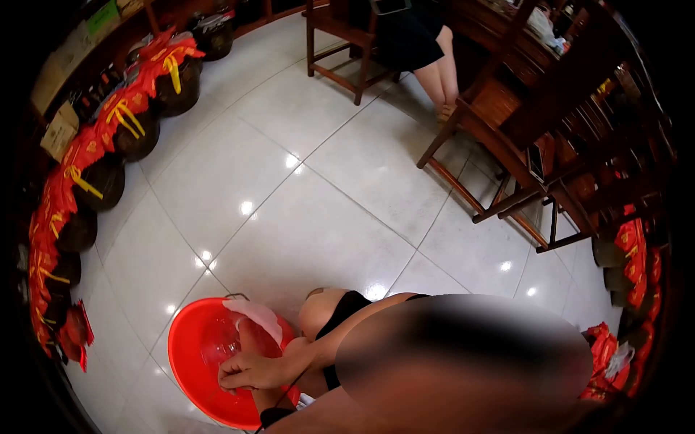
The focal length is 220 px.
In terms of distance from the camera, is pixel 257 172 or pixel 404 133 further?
pixel 404 133

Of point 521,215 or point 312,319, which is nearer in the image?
point 312,319

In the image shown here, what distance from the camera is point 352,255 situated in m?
0.808

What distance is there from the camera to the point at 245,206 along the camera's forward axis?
0.794m

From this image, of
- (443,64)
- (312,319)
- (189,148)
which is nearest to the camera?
(312,319)

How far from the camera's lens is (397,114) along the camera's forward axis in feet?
3.409

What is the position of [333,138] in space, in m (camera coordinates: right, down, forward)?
(-0.055, -0.355, 0.959)

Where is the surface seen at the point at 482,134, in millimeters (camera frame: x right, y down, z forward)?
(444, -268, 585)

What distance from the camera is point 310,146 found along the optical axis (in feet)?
3.047

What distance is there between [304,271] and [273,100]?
2.771ft

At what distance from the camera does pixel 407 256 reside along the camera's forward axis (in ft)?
2.692

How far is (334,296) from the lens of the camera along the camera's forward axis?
1.260 ft

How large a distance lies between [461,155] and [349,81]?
2.332 ft

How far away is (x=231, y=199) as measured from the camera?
77.9 centimetres

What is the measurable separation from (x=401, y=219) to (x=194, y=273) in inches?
33.69

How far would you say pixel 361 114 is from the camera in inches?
40.28

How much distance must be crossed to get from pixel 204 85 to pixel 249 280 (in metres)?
1.154

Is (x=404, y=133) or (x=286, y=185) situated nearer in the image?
(x=286, y=185)

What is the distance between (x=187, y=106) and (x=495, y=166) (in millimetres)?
1735

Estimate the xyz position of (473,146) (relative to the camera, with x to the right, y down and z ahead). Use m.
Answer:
(0.685, -0.380, 1.003)

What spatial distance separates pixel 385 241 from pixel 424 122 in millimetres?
677

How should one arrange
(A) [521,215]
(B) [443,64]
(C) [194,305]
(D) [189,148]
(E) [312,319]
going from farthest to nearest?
(A) [521,215] → (D) [189,148] → (B) [443,64] → (C) [194,305] → (E) [312,319]

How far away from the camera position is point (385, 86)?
1.084 metres
